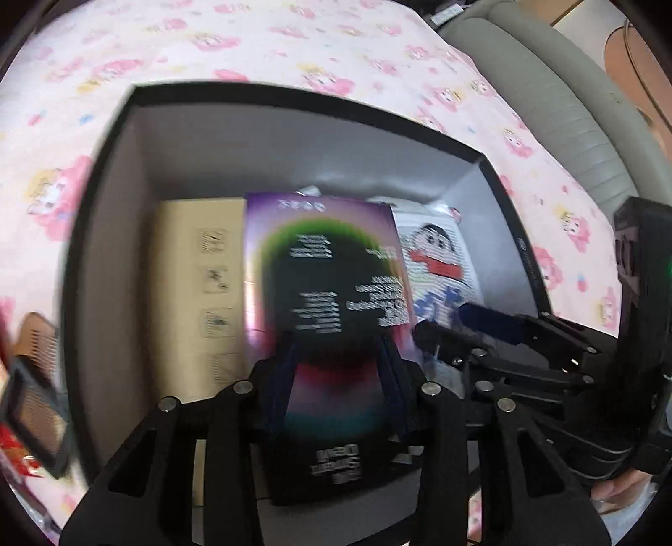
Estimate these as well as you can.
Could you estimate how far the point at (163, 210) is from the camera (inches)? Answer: about 5.9in
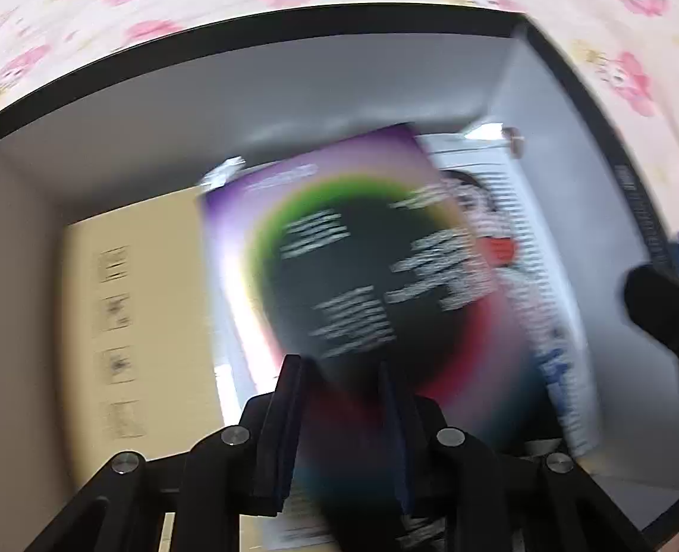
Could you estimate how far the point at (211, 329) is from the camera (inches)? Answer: about 6.4in
